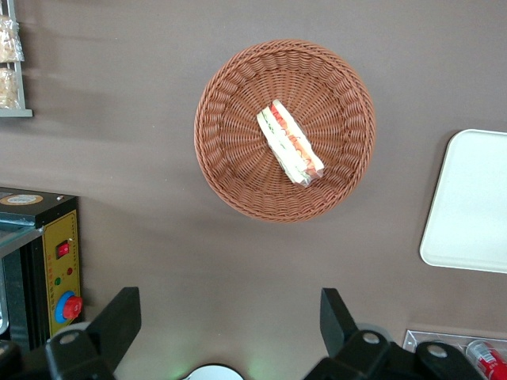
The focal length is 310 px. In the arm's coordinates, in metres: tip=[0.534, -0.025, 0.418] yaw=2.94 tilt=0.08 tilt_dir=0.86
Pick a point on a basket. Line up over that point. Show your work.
Basket: pixel (230, 158)
Where the gripper would land: (256, 170)
Gap right in the picture: about -0.045 m
Gap up in the picture: about 0.022 m
Picture right, in the arm's axes = (cos(yaw), sin(yaw)) = (cos(2.94), sin(2.94)) = (-0.980, 0.200)
Picture up, in the arm's axes = (-sin(yaw), cos(yaw)) = (-0.200, -0.980)
Move = gap right * picture right + gap up * picture up = -0.045 * (-0.980, 0.200) + 0.022 * (-0.200, -0.980) = (0.040, -0.031) m
Target = tip + move = (0.534, -0.025) + (0.040, -0.031) = (0.574, -0.056) m
Length of the move = sqrt(0.040^2 + (-0.031)^2) = 0.051 m
Already lined up (within 0.02 m)? 0.051 >= 0.02, so no
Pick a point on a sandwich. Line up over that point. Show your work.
Sandwich: pixel (290, 143)
Where the gripper would land: (256, 170)
Gap right in the picture: about 0.054 m
Gap up in the picture: about 0.055 m
Picture right, in the arm's axes = (cos(yaw), sin(yaw)) = (cos(2.94), sin(2.94)) = (-0.980, 0.200)
Picture up, in the arm's axes = (-sin(yaw), cos(yaw)) = (-0.200, -0.980)
Move = gap right * picture right + gap up * picture up = 0.054 * (-0.980, 0.200) + 0.055 * (-0.200, -0.980) = (-0.064, -0.043) m
Target = tip + move = (0.534, -0.025) + (-0.064, -0.043) = (0.470, -0.068) m
Length of the move = sqrt((-0.064)^2 + (-0.043)^2) = 0.077 m
Already lined up (within 0.02 m)? 0.077 >= 0.02, so no
